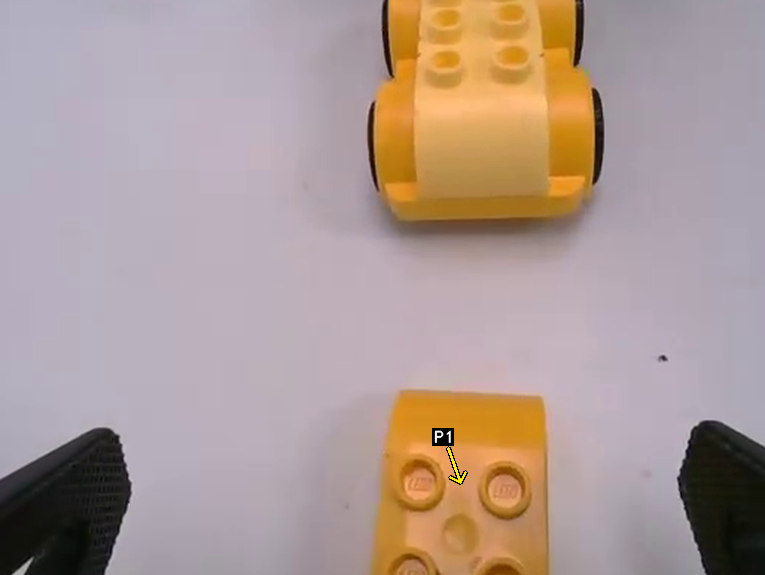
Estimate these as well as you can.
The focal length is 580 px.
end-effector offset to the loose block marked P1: Right 0.010m, down 0.013m, forward 0.007m.
